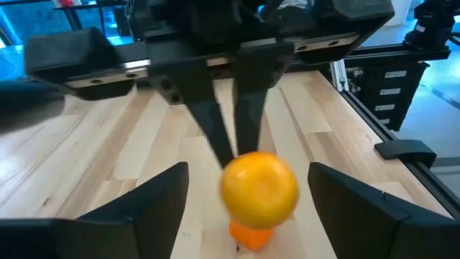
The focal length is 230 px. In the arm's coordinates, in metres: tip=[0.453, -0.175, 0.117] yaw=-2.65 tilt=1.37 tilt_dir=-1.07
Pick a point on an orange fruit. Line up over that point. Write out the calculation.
Orange fruit: at (259, 188)
Spot straight below the gripper: (253, 172)
Gap right in the image: about 0.003 m
Gap up in the image: about -0.006 m
Image right, in the arm's axes = (cos(yaw), sin(yaw)) = (cos(-2.65), sin(-2.65)) = (-0.882, -0.472)
Image up, in the arm's axes = (-sin(yaw), cos(yaw)) = (0.472, -0.882)
Move = gap right * image right + gap up * image up = 0.003 * (-0.882, -0.472) + (-0.006) * (0.472, -0.882) = (-0.005, 0.004) m
Goal = tip + move = (0.453, -0.175) + (-0.005, 0.004) = (0.448, -0.171) m
Length of the move = sqrt((-0.005)^2 + 0.004^2) = 0.006 m
Already lined up (within 0.02 m)? 0.006 < 0.02, so yes
